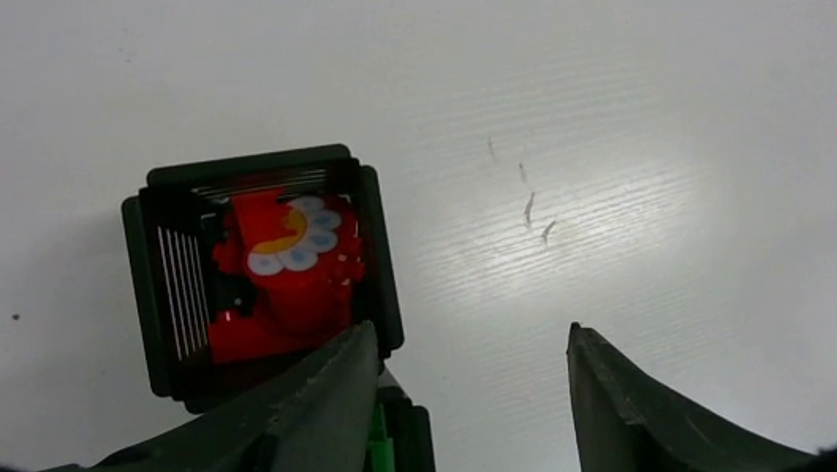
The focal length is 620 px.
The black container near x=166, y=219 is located 15 centimeters from the end effector's fingertips.
